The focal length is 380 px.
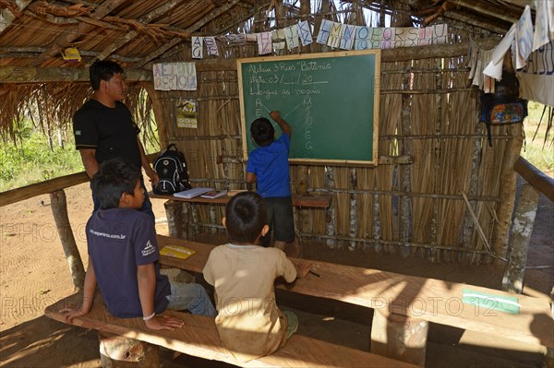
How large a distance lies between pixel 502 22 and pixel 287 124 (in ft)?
7.63

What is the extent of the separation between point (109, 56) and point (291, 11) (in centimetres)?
212

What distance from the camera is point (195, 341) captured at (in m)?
2.17

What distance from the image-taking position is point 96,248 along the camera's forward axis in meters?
2.12

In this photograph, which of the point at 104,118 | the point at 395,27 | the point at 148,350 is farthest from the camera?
the point at 395,27

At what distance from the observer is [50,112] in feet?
15.6

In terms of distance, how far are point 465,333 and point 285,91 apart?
311cm

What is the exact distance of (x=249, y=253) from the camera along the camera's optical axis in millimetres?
2027

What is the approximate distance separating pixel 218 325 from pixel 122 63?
376 centimetres

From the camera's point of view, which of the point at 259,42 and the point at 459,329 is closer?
the point at 459,329

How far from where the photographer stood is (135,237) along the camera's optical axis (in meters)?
2.04

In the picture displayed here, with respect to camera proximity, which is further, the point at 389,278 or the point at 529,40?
the point at 389,278

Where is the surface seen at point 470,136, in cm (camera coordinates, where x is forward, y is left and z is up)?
(409, -207, 50)

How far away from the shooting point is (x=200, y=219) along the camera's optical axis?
18.9 feet

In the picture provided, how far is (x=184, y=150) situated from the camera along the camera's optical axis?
5398 mm

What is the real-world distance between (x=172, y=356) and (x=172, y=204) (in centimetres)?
243

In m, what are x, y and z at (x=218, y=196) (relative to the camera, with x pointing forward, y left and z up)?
(4.65, 0.72, -0.16)

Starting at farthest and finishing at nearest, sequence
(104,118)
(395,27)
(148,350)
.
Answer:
(395,27) → (104,118) → (148,350)

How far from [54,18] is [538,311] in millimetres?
4092

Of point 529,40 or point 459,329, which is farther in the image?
point 459,329

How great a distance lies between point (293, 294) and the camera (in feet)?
13.1

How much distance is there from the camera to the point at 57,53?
366 cm

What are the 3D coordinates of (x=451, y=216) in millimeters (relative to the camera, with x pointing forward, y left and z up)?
(4367, -2005, -370)
